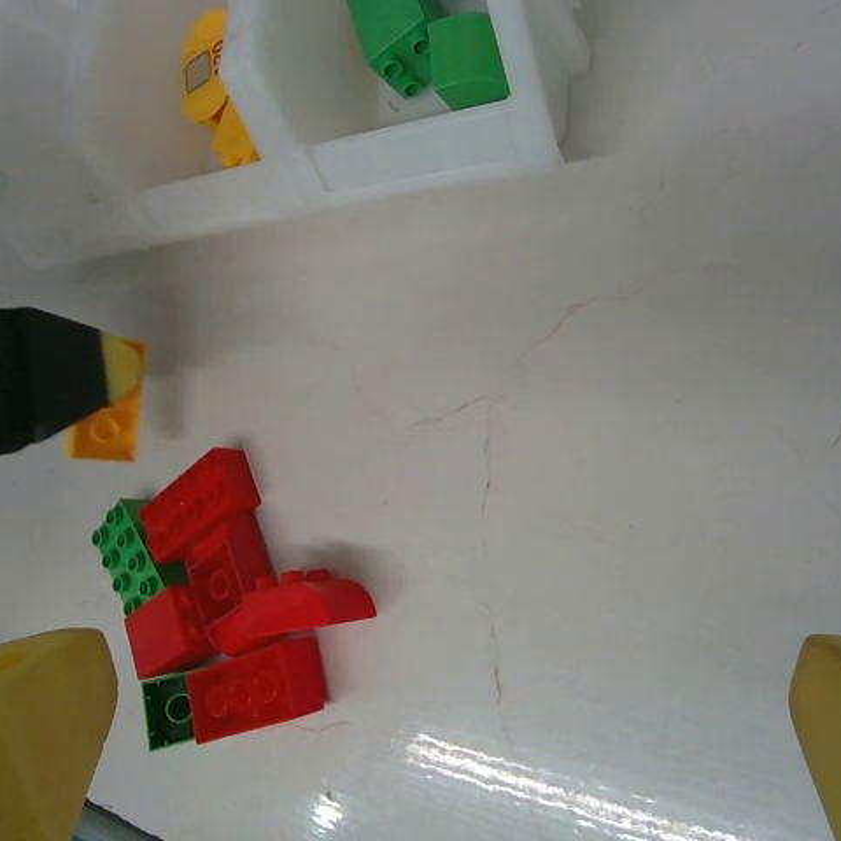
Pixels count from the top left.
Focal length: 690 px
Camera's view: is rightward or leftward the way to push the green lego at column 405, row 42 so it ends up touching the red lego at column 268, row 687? leftward
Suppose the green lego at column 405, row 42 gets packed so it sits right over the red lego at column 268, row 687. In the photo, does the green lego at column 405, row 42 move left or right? left
